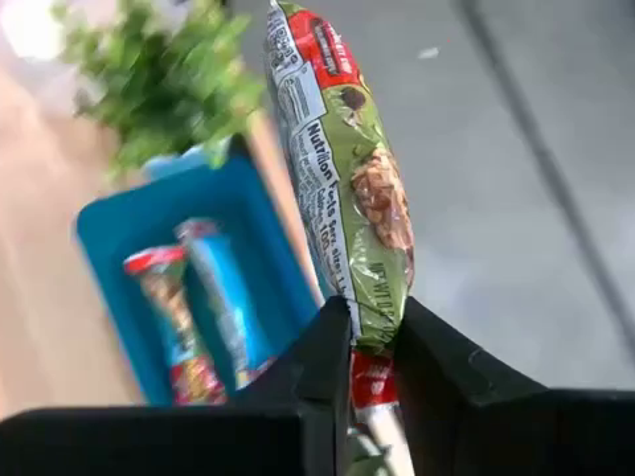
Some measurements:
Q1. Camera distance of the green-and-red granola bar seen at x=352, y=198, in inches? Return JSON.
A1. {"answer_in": 3.9}

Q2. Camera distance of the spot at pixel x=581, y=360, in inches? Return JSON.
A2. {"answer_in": 57.1}

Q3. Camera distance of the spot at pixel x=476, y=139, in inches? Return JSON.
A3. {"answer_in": 61.3}

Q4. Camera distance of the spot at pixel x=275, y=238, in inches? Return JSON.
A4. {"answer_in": 13.5}

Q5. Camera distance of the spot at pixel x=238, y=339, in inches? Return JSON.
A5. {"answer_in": 12.9}

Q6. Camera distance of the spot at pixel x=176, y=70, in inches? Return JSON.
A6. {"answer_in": 9.9}

